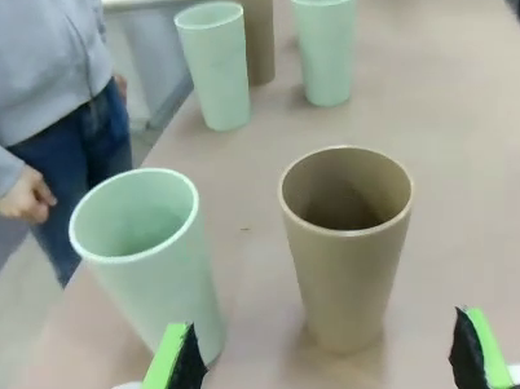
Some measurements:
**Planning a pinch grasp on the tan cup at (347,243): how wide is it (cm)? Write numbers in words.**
Seven centimetres

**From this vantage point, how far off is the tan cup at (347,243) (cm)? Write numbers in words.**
Twenty-seven centimetres

